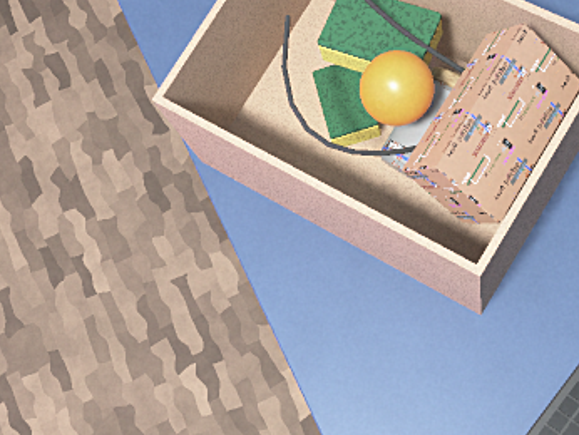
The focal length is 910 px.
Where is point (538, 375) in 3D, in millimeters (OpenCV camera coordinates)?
(262, 167, 940)

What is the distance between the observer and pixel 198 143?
100.7 centimetres

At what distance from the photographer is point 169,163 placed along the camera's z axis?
1.97 m

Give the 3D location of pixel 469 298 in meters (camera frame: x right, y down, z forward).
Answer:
(0.186, 0.084, 0.929)

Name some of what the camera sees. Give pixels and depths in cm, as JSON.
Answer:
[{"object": "sponge", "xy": [374, 32], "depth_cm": 95.8}]

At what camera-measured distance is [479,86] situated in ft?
2.83

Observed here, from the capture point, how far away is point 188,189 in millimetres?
1942

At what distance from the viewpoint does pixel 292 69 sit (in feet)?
3.64

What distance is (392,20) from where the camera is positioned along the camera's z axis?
3.090 ft

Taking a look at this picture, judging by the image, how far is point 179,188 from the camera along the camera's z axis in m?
1.95

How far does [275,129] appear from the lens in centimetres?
109.0
